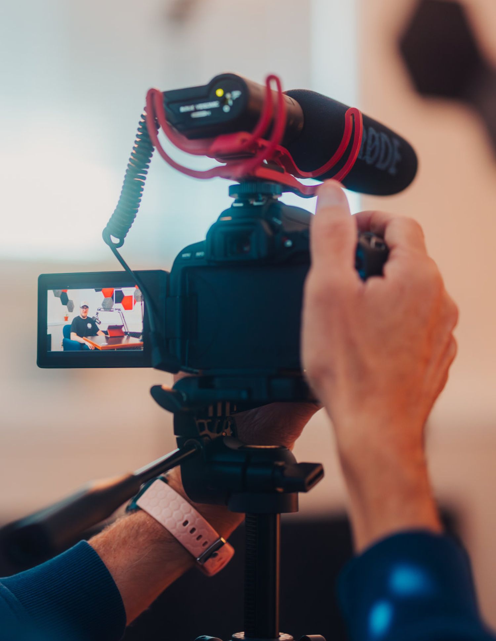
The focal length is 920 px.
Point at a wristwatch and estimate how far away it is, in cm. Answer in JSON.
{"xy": [183, 525], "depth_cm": 59.8}
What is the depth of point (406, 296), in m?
0.440
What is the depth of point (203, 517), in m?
0.603
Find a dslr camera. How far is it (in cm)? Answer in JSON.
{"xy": [237, 250], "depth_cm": 50.6}
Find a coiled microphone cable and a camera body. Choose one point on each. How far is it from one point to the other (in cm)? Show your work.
Coiled microphone cable: pixel (123, 229), depth ≈ 55.9 cm
Camera body: pixel (223, 293), depth ≈ 51.5 cm
Gap across the image ≈ 7.4 cm
Depth gap = 55.9 - 51.5 = 4.4 cm
Distance = √(gap across the image² + depth gap²) = √(7.4² + 4.4²) = 8.6 cm
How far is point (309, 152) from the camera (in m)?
0.563
